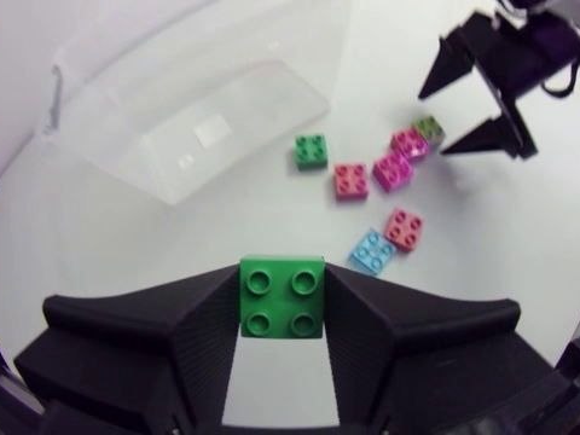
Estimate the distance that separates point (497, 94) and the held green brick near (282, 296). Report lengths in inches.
10 inches.

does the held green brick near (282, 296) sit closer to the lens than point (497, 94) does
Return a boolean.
True

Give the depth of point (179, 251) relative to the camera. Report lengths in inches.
11 inches.

